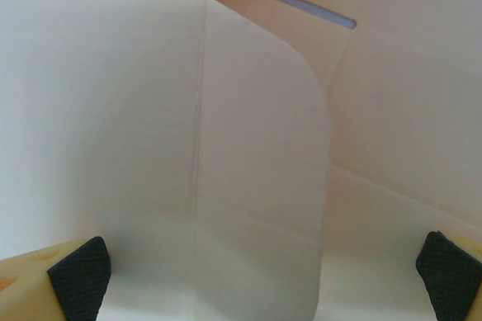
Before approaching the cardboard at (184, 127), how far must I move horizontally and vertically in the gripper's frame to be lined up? Left by 2.4 cm, up by 3.1 cm
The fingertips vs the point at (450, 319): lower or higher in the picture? Higher
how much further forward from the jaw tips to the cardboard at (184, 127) 2.0 cm
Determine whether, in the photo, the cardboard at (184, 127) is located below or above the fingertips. Above
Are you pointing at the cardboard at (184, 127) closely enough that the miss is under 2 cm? Nope
